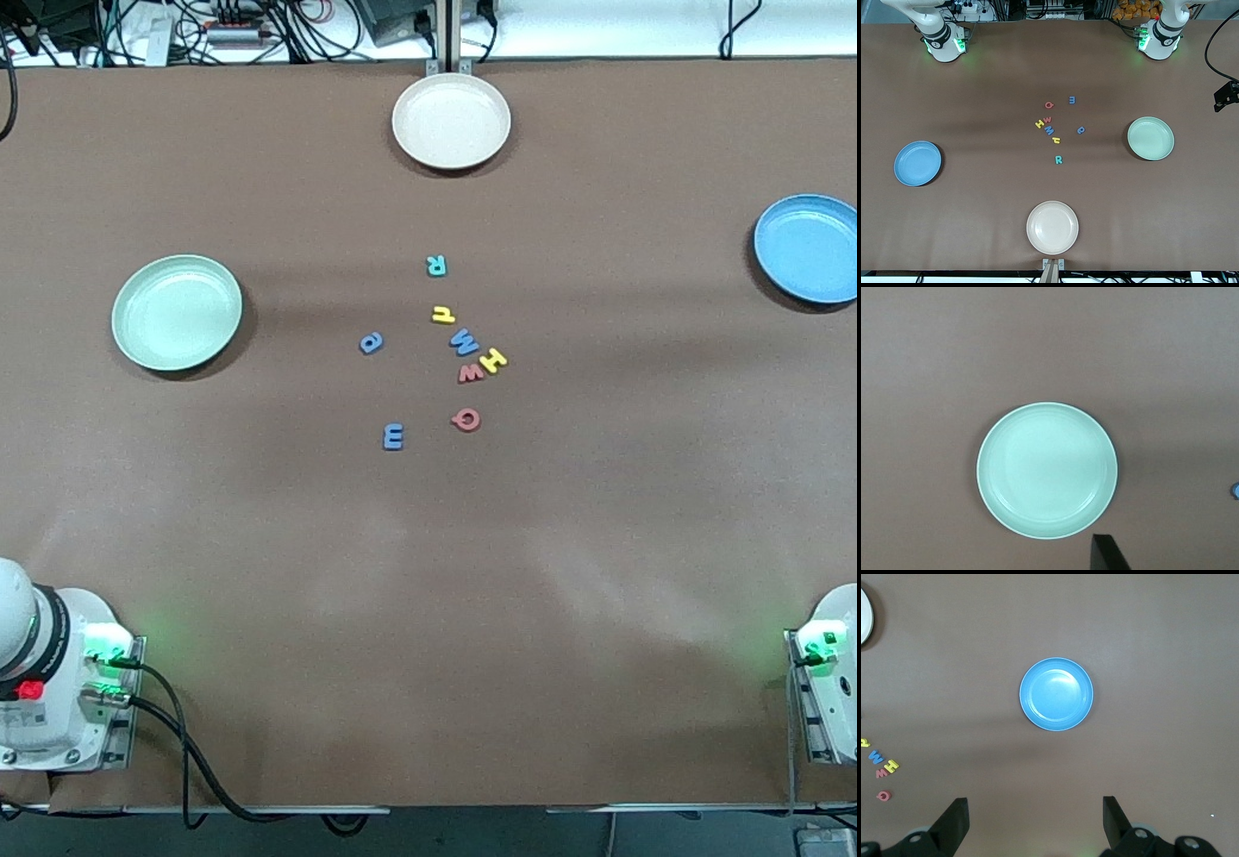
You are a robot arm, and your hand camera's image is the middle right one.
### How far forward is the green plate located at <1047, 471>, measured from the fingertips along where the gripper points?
~419 mm

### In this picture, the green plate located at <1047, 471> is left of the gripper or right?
right

